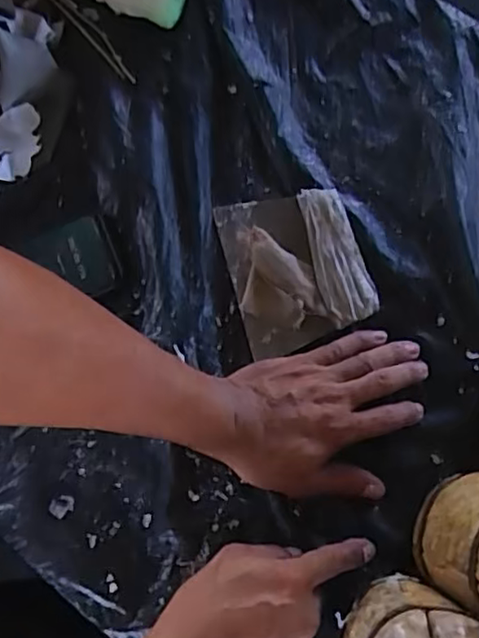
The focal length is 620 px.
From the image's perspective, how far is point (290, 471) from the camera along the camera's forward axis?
0.438 metres

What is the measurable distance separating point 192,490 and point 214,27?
1.294 ft

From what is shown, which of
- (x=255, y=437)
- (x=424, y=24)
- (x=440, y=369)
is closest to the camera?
(x=255, y=437)

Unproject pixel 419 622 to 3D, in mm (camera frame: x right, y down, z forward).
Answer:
(91, 153, 310)

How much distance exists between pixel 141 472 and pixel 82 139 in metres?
0.286

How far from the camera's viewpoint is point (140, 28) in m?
0.556

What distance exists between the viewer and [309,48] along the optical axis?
553 millimetres

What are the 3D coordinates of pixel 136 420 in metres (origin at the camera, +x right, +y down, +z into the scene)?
(-0.062, 0.061, 0.376)

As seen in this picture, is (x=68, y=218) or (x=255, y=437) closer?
(x=255, y=437)

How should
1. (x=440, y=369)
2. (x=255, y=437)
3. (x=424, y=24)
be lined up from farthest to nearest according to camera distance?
(x=424, y=24) > (x=440, y=369) > (x=255, y=437)

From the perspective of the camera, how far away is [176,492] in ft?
1.552

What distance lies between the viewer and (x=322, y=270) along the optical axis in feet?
1.608

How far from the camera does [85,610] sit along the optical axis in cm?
45.7

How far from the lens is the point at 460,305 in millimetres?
490

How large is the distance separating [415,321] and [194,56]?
0.304 m

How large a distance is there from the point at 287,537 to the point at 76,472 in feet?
0.542

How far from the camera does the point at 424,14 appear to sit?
0.572 m

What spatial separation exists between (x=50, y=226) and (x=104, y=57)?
157mm

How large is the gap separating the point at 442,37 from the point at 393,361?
0.301 metres

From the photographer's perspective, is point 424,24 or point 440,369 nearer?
point 440,369

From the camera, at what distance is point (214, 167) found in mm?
524

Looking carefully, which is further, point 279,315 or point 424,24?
point 424,24

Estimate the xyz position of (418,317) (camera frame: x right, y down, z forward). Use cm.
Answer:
(14.4, -0.1, 49.3)
